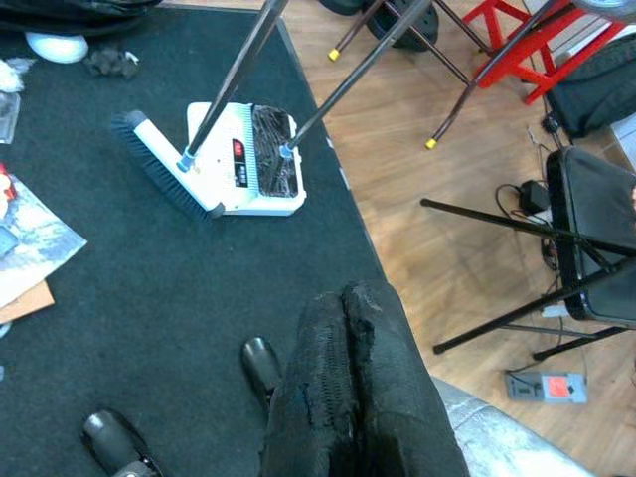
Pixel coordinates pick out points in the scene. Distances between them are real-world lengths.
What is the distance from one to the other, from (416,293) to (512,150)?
0.720 meters

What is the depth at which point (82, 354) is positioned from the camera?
62.1 centimetres

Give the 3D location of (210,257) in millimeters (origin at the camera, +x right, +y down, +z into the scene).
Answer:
(-214, 40, 763)

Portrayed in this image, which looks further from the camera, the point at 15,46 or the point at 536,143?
the point at 536,143

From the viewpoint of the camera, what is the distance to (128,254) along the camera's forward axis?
2.274 feet

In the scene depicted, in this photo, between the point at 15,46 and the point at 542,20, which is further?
the point at 542,20

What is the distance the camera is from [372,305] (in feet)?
0.252

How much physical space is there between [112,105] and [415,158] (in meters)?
0.766

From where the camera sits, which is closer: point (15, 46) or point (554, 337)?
point (15, 46)

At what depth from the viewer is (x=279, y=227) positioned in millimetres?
855

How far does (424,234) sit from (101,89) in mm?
806

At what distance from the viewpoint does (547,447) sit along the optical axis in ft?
1.046

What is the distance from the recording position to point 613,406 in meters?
1.217

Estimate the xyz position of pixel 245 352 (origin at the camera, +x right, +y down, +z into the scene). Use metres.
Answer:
(-0.140, 0.211, 0.732)

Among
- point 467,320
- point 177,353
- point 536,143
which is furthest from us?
point 536,143

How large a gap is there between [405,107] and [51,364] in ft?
3.450

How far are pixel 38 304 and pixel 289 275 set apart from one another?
430 millimetres

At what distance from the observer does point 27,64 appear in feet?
2.305

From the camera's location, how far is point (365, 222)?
38.57 inches

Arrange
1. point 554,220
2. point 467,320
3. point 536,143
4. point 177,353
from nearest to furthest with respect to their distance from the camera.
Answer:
1. point 177,353
2. point 554,220
3. point 467,320
4. point 536,143

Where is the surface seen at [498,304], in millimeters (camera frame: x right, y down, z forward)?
(492, 190, 1121)

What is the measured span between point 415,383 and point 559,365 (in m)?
1.350

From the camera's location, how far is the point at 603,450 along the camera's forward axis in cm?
113.3
